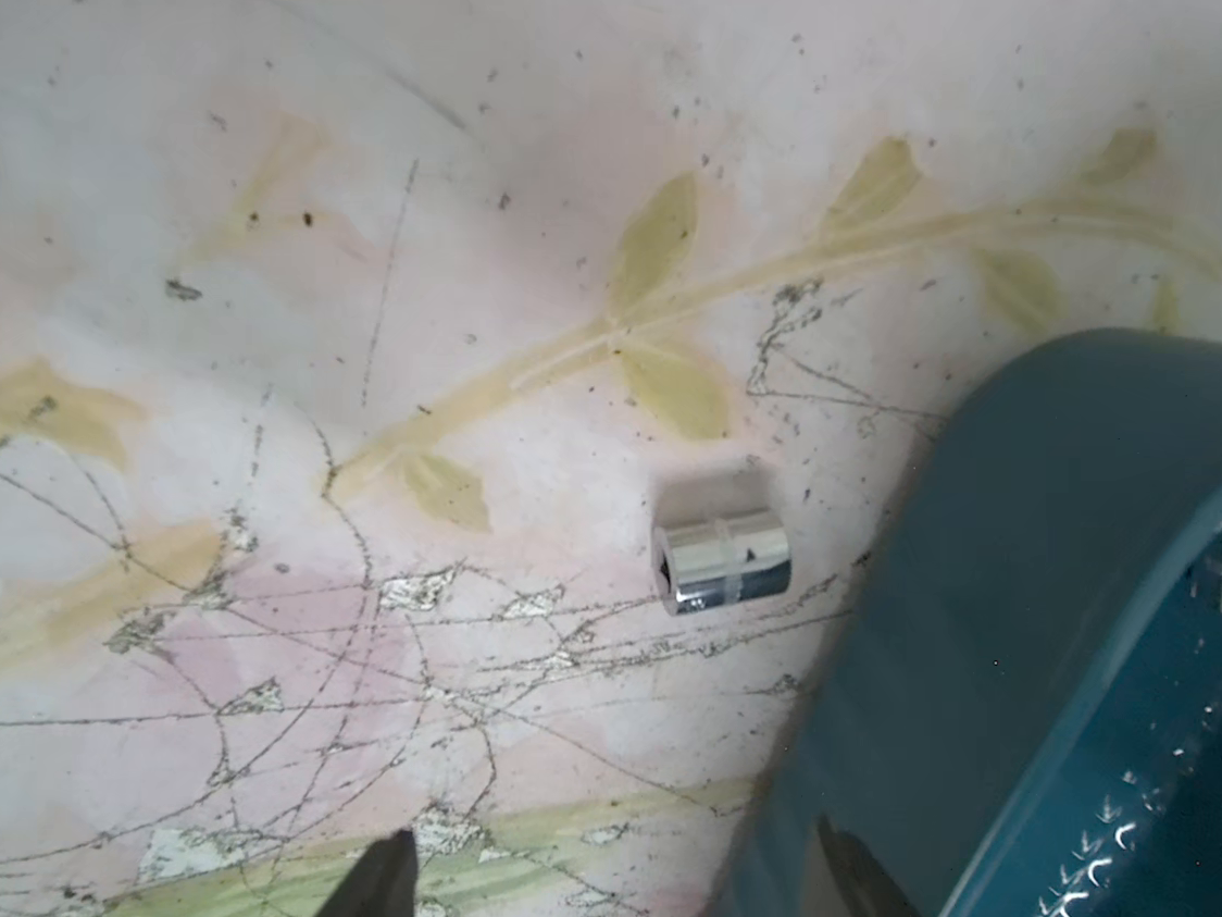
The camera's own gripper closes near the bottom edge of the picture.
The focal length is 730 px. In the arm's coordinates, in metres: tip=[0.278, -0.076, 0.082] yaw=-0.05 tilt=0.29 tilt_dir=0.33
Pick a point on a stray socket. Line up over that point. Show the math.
Stray socket: at (718, 557)
Going straight down, the gripper lands at: (527, 600)
Error right in the picture ≈ 0.043 m
Error up in the picture ≈ 0.005 m
Picture right, in the arm's axes = (cos(yaw), sin(yaw)) = (cos(-0.05), sin(-0.05)) = (0.999, -0.050)
Picture up, in the arm's axes = (-sin(yaw), cos(yaw)) = (0.050, 0.999)
Move = error right * picture right + error up * picture up = 0.043 * (0.999, -0.050) + 0.005 * (0.050, 0.999) = (0.043, 0.003) m
Target = tip + move = (0.278, -0.076) + (0.043, 0.003) = (0.321, -0.073) m
Distance to move = sqrt(0.043^2 + 0.003^2) = 0.043 m
Already lined up (within 0.02 m)? 0.043 >= 0.02, so no
